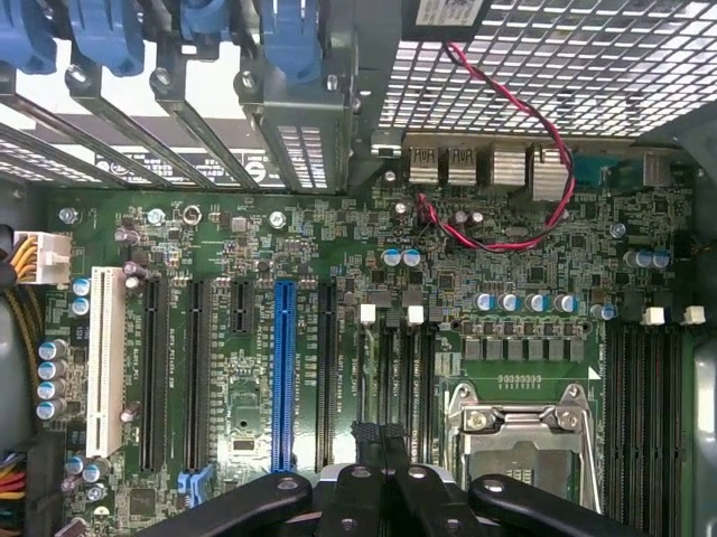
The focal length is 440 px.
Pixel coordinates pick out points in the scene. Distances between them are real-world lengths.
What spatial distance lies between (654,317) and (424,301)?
0.353 feet

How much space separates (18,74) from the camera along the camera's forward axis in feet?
0.345

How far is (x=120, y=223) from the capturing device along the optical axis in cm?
21.4

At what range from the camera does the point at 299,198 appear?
218 mm

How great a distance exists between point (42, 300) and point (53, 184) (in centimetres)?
5.6

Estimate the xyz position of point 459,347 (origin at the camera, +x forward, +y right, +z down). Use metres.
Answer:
(0.219, 0.051, 0.037)

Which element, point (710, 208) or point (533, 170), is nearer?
point (533, 170)

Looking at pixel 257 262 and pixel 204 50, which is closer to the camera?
pixel 204 50

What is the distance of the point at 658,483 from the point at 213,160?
25.9cm

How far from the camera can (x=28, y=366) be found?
0.206 metres

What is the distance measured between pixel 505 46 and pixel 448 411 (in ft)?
0.534

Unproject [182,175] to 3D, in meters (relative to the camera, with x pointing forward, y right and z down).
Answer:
(0.189, -0.075, -0.042)

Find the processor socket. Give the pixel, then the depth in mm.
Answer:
[515,437], 212 mm

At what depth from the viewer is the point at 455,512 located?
0.081 meters

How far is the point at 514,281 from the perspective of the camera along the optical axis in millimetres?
221

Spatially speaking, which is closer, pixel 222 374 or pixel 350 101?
pixel 350 101

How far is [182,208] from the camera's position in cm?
21.5

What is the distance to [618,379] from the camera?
0.718 feet
